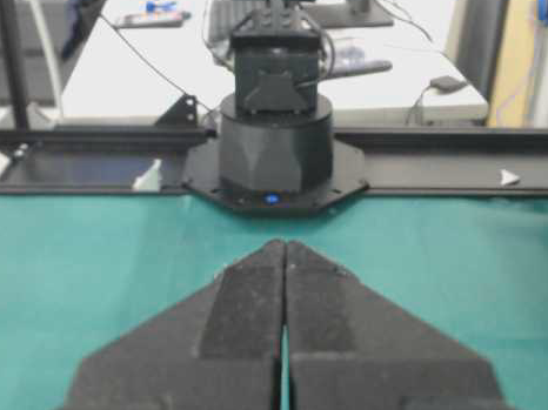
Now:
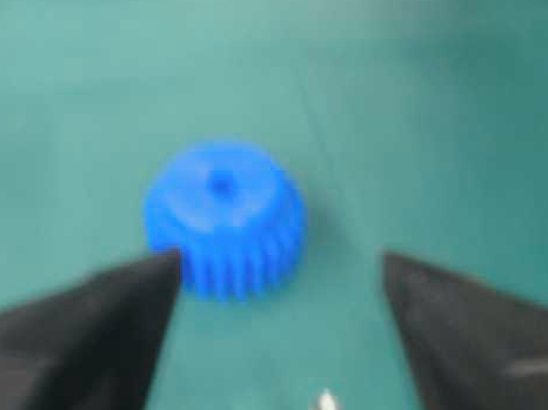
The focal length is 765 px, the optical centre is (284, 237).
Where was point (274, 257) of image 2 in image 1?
out of view
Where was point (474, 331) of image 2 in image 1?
on the gripper
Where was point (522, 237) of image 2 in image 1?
out of view
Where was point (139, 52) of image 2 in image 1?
hidden
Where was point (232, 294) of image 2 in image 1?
out of view
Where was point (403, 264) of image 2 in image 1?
on the gripper
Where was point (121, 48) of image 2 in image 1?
hidden
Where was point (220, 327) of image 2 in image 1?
out of view
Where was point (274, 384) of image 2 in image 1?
out of view
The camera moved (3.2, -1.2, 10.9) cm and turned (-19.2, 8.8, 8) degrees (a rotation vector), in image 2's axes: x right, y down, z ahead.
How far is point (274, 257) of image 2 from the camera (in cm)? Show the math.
In image 1: out of view, so can't triangulate
Depth by eye ≈ 36.9 cm
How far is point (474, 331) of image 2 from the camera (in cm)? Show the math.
In image 1: it moves with the camera, so can't triangulate
Depth by eye ≈ 10.8 cm
